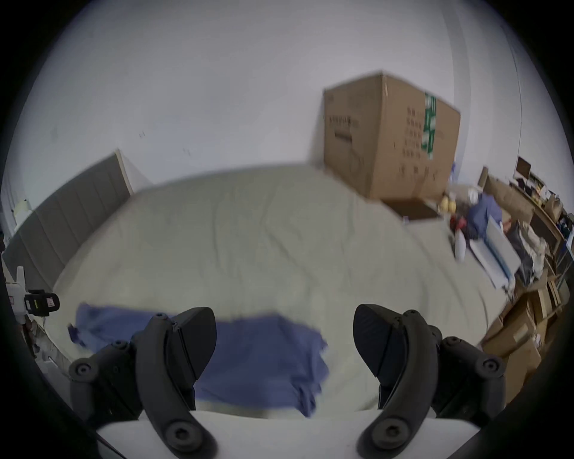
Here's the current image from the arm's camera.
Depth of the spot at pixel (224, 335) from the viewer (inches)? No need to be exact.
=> Its depth is about 10in.
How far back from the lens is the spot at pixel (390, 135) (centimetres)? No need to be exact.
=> It's about 47cm away.
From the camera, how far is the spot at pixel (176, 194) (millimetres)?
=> It's about 761mm away.
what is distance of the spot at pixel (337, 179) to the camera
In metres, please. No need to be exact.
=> Looks like 0.81m.
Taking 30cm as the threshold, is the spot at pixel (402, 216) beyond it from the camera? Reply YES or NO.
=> YES
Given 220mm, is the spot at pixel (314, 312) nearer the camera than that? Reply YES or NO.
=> NO
